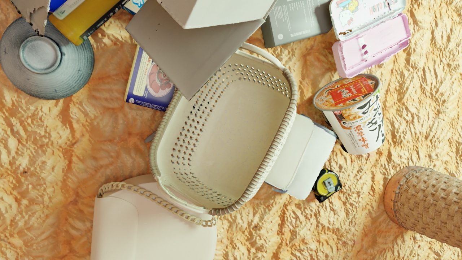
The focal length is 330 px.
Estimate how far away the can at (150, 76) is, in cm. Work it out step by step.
Edge pixels: (140, 47), (126, 102)
Real size ≈ 9.5 cm
Apparent size = √((140 − 126)² + (102 − 47)²) = 57 px
Depth = focal length × real size / apparent size = 330 × 9.5 / 57 = 55.0 cm
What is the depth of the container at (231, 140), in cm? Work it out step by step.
Edge pixels: (263, 49), (183, 210)
Real size ≈ 28.3 cm
Apparent size = √((263 − 183)² + (210 − 49)²) = 180 px
Depth = focal length × real size / apparent size = 330 × 28.3 / 180 = 51.9 cm
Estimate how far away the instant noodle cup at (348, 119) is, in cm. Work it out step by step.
Edge pixels: (357, 75), (356, 154)
Real size ≈ 15.6 cm
Apparent size = √((357 − 356)² + (154 − 75)²) = 79 px
Depth = focal length × real size / apparent size = 330 × 15.6 / 79 = 65.2 cm
